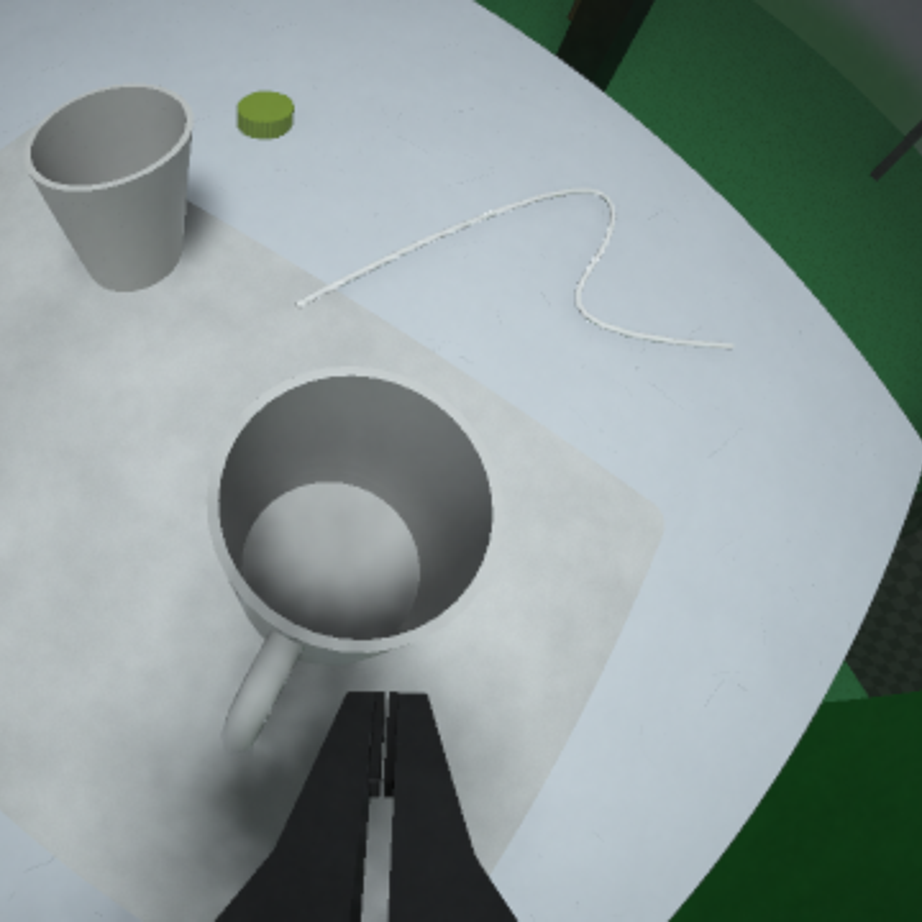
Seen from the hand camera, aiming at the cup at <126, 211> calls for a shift up.
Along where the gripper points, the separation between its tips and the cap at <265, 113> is 24 centimetres.
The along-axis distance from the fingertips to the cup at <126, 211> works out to 11 centimetres.
